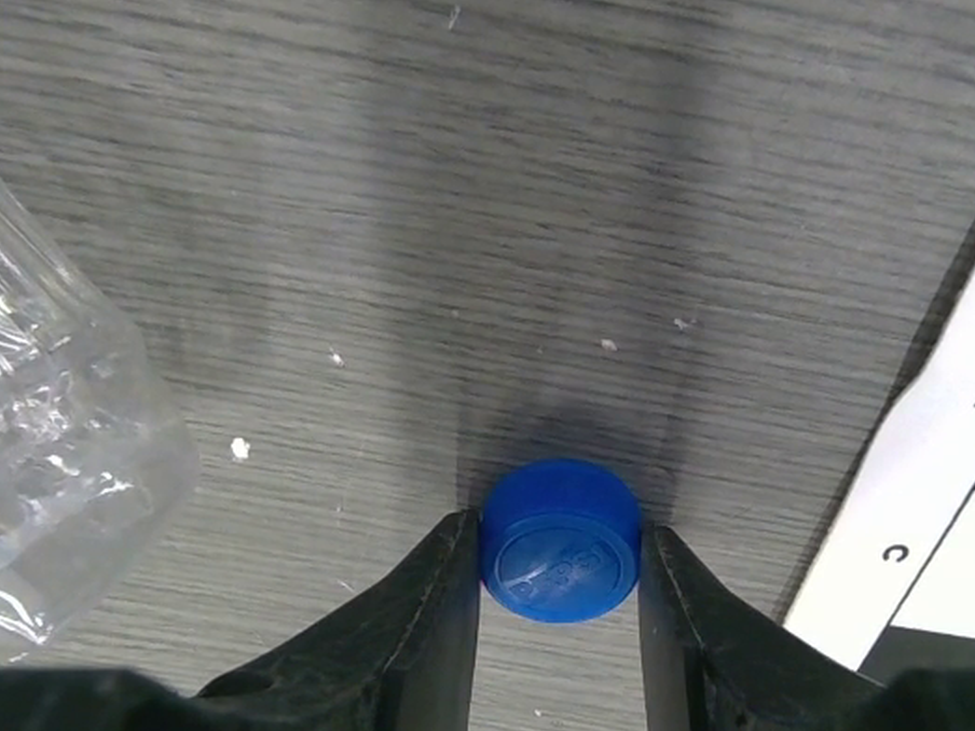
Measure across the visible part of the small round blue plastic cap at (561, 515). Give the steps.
Real size ≈ 3.0 cm
Opposite edges: (561, 459), (561, 621)
Size in pixels = 621 - 459 = 162 px
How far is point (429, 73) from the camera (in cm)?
10.5
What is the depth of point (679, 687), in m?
0.09
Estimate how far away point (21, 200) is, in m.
0.12
